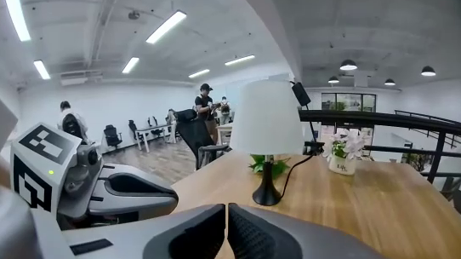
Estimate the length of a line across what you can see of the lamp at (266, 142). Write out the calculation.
Physical size: about 18.8 cm
Edges: (230, 142), (303, 142)
Size in the image = 303 - 230 = 73 px
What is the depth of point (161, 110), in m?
6.125
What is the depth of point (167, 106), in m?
6.354
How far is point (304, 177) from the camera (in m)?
0.524
